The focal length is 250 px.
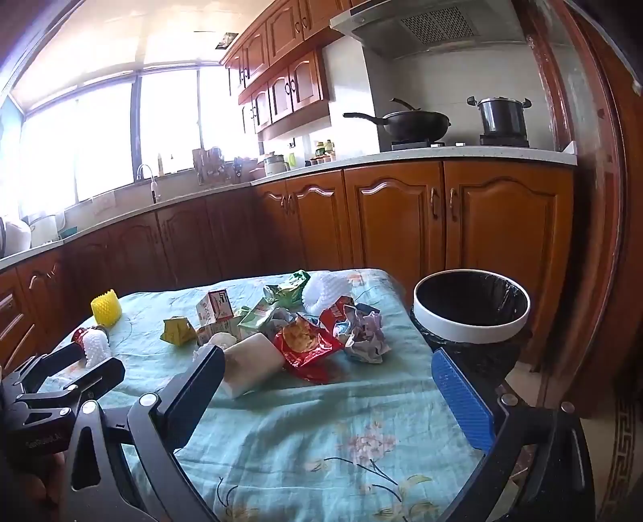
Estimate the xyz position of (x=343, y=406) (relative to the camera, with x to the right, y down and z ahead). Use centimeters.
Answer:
(1.6, 12.9, 22.0)

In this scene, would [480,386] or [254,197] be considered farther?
[254,197]

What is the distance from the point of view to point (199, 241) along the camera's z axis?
146.7cm

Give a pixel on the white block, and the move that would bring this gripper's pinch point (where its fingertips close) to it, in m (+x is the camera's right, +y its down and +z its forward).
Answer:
(251, 366), offset (-0.084, 0.064, 0.124)

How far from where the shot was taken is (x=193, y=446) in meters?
0.18

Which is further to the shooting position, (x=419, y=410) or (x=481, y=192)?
(x=481, y=192)

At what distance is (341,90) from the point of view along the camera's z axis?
1167mm

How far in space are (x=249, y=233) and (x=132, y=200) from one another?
1.04 m

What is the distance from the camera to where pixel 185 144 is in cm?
172.9

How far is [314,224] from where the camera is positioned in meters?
1.28

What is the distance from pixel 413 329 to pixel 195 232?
1.52m

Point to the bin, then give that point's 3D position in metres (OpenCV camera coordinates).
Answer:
(470, 309), at (0.287, 0.068, 0.432)

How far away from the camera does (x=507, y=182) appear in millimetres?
562

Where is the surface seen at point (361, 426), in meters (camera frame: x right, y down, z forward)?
(0.032, 0.140, 0.198)

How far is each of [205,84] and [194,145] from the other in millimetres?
715

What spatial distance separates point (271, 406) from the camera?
0.23m

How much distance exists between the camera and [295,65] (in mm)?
1257

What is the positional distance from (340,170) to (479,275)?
803mm

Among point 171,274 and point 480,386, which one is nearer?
point 480,386
